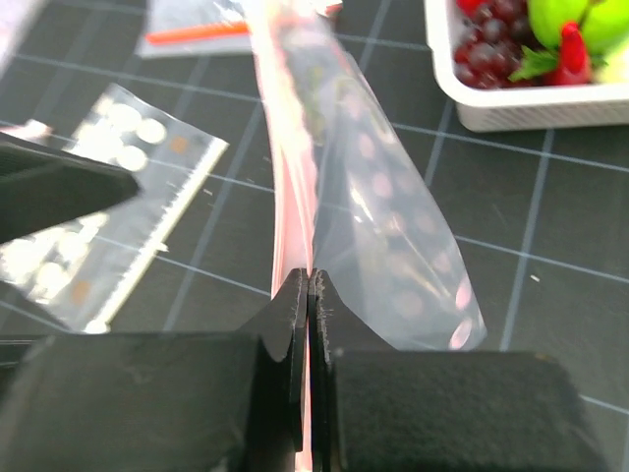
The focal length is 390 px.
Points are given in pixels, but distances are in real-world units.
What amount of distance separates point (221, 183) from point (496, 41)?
311mm

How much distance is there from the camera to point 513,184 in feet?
1.24

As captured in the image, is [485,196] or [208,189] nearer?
[485,196]

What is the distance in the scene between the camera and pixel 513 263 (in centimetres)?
35.7

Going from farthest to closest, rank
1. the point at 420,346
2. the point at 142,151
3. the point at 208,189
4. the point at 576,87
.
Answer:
the point at 142,151
the point at 208,189
the point at 576,87
the point at 420,346

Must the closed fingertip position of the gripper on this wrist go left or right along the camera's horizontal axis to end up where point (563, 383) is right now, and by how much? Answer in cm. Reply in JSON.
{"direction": "right", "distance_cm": 2.4}

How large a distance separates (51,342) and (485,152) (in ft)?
1.38

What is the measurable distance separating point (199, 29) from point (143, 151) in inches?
7.32

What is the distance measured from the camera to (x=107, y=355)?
3.3 centimetres

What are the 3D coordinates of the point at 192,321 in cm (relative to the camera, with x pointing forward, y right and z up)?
(39.7, -12.8, -8.8)

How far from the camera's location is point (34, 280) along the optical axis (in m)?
0.44

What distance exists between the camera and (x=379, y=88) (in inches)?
17.24

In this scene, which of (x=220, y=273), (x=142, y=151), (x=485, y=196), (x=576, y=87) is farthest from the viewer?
(x=142, y=151)

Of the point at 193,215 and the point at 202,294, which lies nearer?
the point at 202,294

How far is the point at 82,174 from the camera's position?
0.15 meters

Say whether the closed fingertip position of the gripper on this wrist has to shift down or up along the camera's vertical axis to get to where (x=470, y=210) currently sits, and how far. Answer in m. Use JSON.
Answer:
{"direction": "up", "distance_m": 0.042}

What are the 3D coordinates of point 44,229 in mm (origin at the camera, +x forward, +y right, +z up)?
(157, -112, 2)

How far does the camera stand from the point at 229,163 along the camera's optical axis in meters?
0.45

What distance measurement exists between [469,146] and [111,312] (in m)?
0.42

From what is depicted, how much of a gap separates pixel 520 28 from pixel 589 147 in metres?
0.14

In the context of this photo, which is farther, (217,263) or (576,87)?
(217,263)

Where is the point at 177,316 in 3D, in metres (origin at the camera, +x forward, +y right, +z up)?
(0.402, -0.145, -0.084)

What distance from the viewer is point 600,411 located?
12.26 inches

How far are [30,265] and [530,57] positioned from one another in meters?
0.56

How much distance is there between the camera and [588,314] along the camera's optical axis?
0.33 meters

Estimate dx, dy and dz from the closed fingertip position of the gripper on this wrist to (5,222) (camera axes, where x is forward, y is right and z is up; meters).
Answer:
(0.000, -0.119, 0.023)

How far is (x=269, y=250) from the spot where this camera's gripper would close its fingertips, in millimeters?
259
